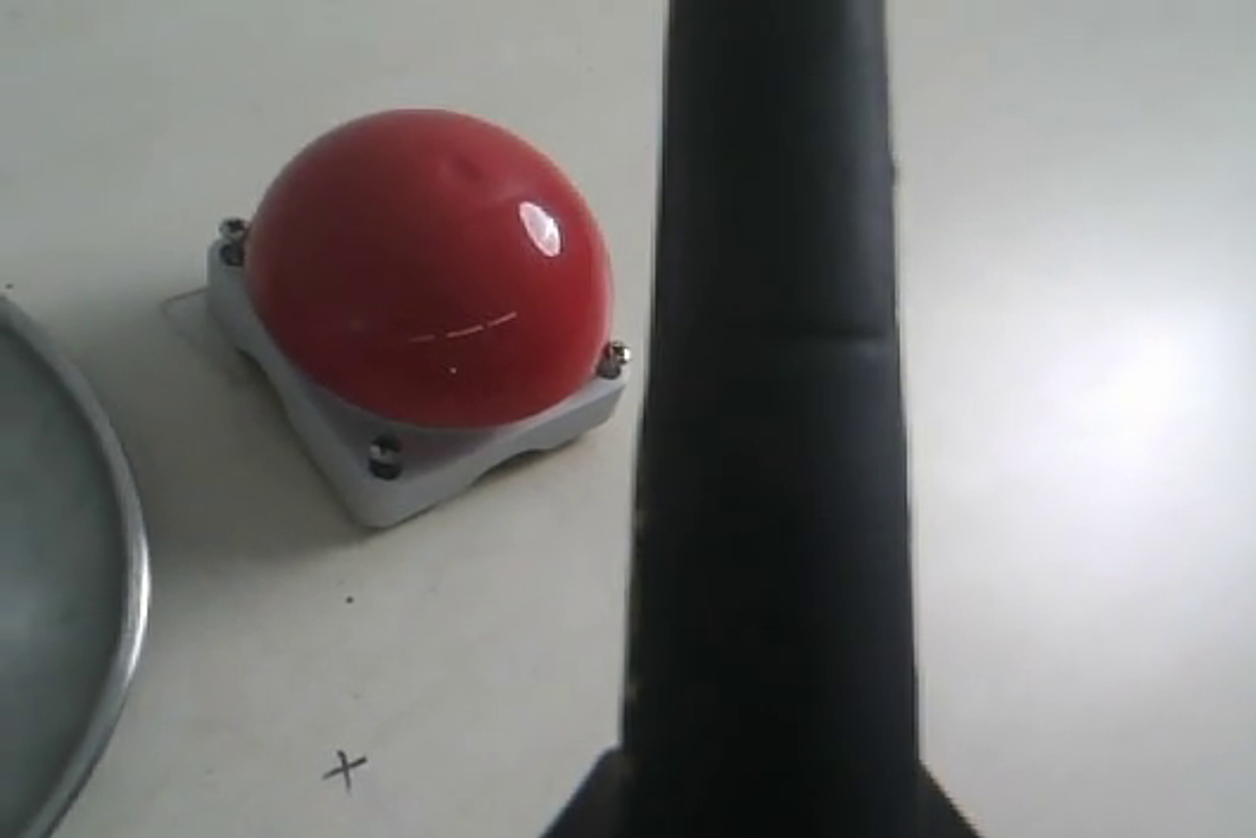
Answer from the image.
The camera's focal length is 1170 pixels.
Does the right side of the frame lie nearer to the plate at (72, 511) than the left side does? Format: JSON
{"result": "no"}
On a centred gripper, which side is a bumper pad against the plate at (72, 511) least needed, left or right? Format: JSON
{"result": "right"}
